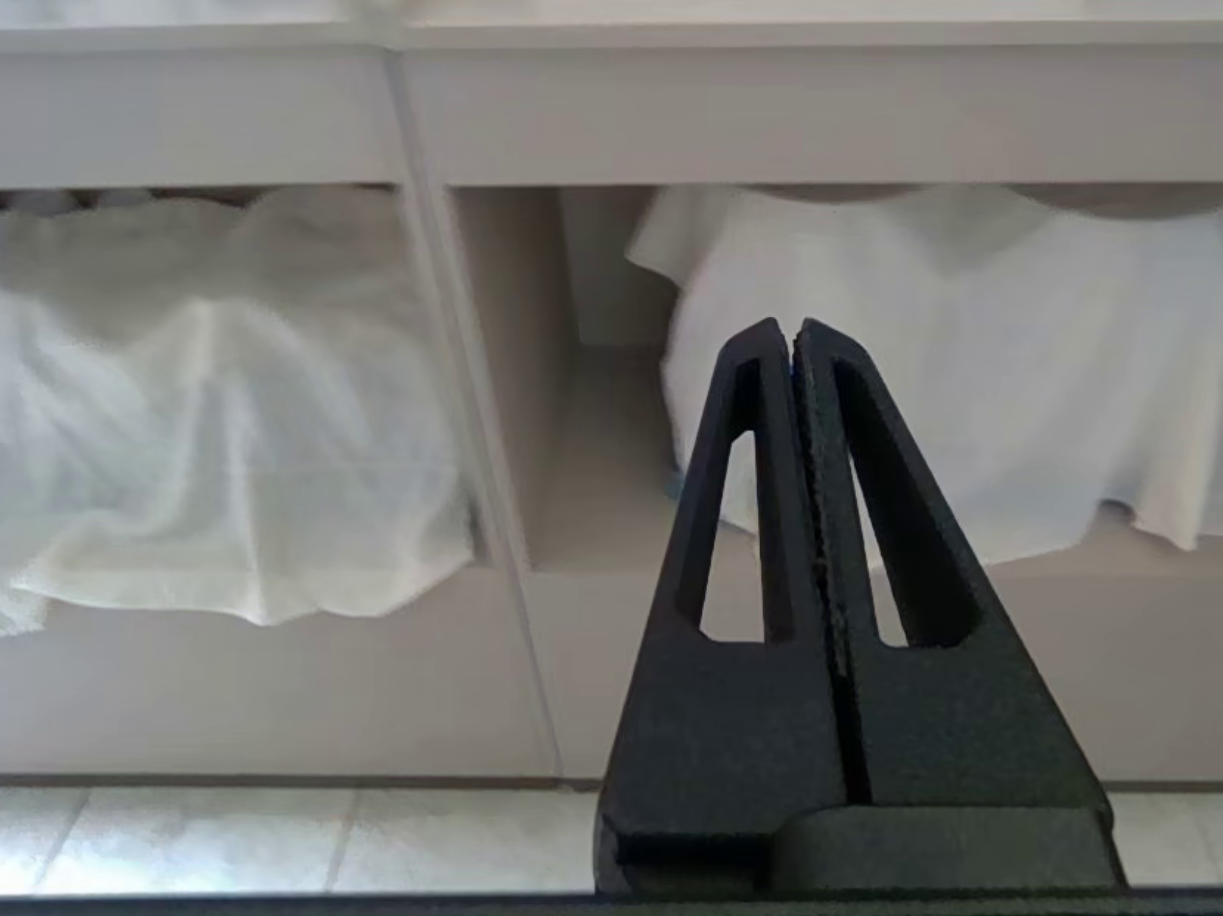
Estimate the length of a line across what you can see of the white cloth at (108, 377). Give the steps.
True span ≈ 37.8 cm
Opposite edges: (97, 212), (124, 606)
Span in pixels = √((124 - 97)² + (606 - 212)²) = 395 px
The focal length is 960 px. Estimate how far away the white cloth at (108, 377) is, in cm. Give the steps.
Depth = focal length × true span / span in pixels = 960 × 37.8 / 395 = 91.9 cm
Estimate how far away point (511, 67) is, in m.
0.559
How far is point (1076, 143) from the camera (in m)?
0.586
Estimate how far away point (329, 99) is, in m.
0.579
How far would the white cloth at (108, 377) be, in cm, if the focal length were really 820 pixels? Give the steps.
Depth = focal length × true span / span in pixels = 820 × 37.8 / 395 = 78.5 cm
